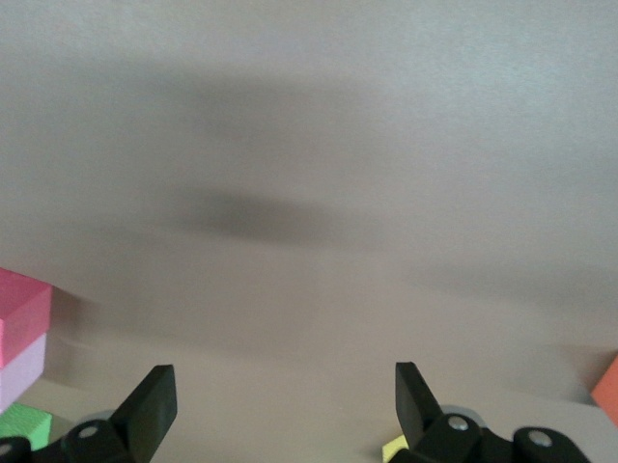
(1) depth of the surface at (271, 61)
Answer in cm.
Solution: approximately 28 centimeters
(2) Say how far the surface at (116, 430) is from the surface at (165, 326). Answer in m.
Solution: approximately 0.29 meters
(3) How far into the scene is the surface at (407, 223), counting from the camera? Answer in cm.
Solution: approximately 32 centimeters
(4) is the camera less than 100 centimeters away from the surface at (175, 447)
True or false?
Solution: true
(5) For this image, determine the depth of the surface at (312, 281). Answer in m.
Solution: approximately 0.35 meters
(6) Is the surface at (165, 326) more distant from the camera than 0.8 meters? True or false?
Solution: false
